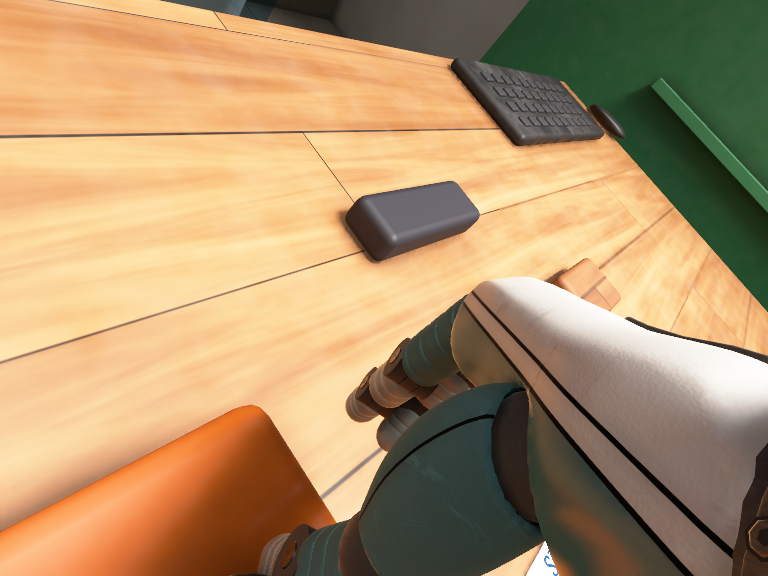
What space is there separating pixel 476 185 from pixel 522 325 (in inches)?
23.42

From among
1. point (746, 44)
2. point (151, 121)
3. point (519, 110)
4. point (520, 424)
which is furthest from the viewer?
point (746, 44)

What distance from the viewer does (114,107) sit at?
1.224ft

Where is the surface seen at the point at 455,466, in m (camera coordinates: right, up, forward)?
(0.012, -0.030, 0.087)

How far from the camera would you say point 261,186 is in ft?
1.375

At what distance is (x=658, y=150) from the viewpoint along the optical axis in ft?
4.780

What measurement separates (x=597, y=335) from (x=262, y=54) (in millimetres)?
546

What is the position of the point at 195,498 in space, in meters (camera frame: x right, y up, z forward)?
(-0.062, -0.069, 0.169)

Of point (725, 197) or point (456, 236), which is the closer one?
point (456, 236)

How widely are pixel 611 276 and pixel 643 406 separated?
77.4cm

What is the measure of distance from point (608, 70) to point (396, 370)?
160.0 centimetres

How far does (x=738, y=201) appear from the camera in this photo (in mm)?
1377

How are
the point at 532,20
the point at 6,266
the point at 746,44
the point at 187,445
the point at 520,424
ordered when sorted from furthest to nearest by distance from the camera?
the point at 532,20, the point at 746,44, the point at 6,266, the point at 187,445, the point at 520,424

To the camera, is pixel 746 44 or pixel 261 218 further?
pixel 746 44

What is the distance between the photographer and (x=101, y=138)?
35.0cm

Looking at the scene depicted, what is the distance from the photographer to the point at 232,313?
1.087ft

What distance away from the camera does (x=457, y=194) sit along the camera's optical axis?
0.542 m

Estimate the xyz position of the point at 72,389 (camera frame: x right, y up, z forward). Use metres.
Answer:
(-0.152, -0.050, 0.251)

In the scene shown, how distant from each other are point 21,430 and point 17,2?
327 mm

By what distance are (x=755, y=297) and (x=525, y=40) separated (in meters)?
1.000

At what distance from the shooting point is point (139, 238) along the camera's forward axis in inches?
12.69

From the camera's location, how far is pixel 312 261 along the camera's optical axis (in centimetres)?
40.4

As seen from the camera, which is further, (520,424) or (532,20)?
(532,20)
